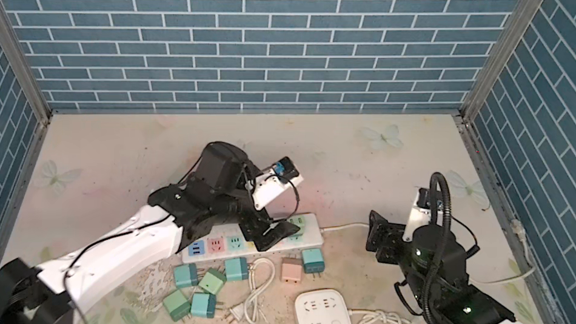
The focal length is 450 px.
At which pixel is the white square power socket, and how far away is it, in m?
(323, 314), 0.857 m
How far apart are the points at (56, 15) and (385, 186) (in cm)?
87.8
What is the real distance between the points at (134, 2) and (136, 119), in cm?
33.4
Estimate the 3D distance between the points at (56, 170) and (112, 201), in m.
0.18
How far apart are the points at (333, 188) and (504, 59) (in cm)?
54.5
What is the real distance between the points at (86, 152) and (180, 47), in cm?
36.4
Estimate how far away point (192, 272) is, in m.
0.92
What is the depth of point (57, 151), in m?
1.16
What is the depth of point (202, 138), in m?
1.19
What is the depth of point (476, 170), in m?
1.14
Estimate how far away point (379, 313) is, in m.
0.86
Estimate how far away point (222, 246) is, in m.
0.94
